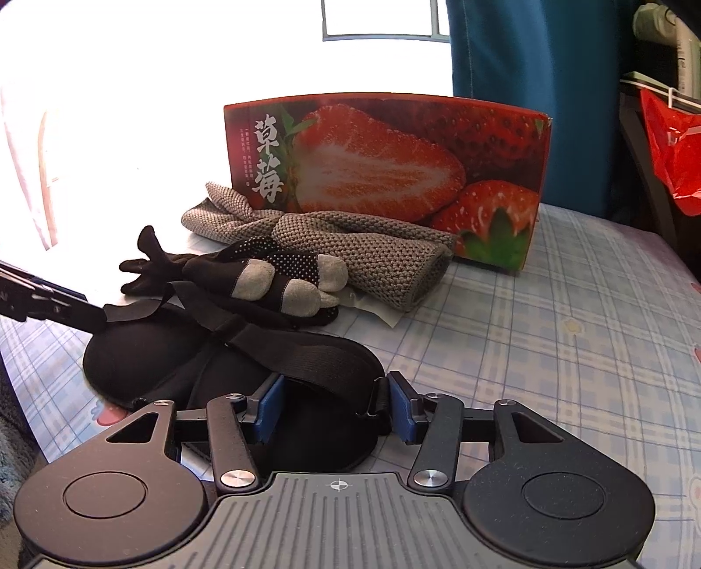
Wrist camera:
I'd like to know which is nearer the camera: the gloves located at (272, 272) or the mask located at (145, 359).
The mask is the nearer one.

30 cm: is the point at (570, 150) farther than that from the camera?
Yes

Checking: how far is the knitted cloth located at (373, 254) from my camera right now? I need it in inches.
Its depth is about 8.2 in.

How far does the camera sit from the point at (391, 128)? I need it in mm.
It's roughly 224 mm from the lens.

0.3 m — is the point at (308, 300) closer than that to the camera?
Yes

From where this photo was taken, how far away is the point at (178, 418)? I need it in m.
It's 0.085 m away.

